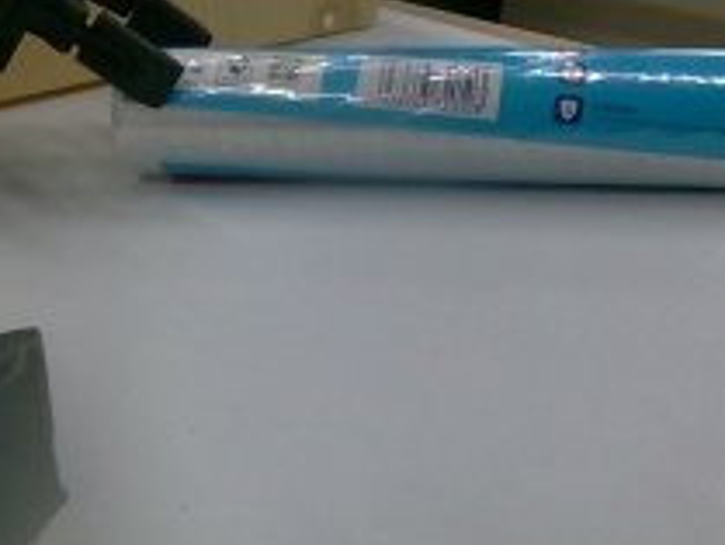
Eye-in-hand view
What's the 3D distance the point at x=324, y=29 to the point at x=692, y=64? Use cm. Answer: ~31.8 cm.
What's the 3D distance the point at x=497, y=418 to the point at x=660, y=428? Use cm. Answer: ~4.5 cm.
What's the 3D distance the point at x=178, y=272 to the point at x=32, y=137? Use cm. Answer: ~18.6 cm.
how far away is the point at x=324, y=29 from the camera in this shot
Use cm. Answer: ~58.1 cm.
